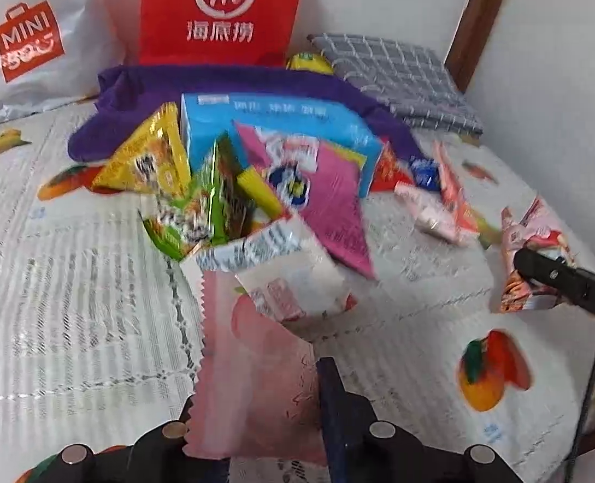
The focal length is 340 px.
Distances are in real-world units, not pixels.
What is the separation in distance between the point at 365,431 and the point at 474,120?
708 mm

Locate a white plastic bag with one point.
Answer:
(25, 23)

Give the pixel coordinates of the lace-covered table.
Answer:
(9,328)

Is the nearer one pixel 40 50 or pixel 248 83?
pixel 40 50

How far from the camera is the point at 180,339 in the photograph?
6.18 inches

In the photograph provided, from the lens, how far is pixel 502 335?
0.689 feet

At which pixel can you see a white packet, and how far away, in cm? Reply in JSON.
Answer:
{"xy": [282, 268], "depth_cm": 16.0}

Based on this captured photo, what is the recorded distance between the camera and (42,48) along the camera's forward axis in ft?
0.92

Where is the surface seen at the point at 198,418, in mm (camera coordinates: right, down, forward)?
(-24, 42, 70)

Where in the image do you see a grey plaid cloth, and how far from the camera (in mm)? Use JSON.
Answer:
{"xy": [397, 72], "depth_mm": 583}

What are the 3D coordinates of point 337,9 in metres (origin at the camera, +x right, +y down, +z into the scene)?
(0.085, -0.454, 0.536)

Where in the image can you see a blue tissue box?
(271,126)

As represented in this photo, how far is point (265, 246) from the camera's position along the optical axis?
0.16 m

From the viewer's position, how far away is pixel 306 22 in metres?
0.54

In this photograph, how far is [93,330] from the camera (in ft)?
0.48

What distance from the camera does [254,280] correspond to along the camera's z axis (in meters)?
0.16

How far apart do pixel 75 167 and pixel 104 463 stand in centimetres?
27.2

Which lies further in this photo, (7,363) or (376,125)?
(376,125)

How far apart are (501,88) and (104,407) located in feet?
2.87

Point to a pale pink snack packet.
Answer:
[255,367]

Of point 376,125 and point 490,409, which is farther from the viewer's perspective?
point 376,125

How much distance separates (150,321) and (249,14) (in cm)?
44.6

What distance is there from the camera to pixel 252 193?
0.597 feet
